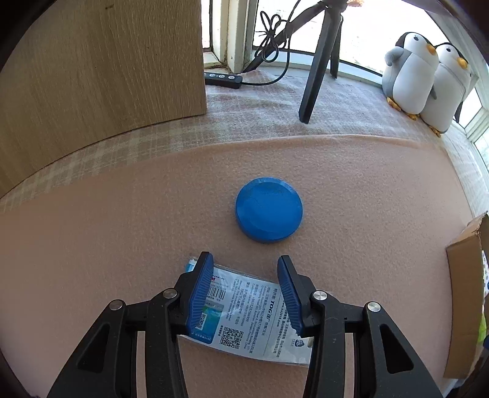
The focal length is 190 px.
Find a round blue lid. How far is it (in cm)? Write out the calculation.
Location: (269, 214)
Edges: (235, 210), (303, 210)
Size in the image = 303 − 235 = 68 px
True size ≈ 5.1 cm
Depth = focal length × true size ÷ size in the image = 190 × 5.1 ÷ 68 = 14.2 cm
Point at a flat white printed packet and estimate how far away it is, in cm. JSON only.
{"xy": [244, 309], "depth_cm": 11.1}
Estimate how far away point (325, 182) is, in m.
0.164
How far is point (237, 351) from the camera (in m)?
0.098
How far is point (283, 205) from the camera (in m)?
0.137
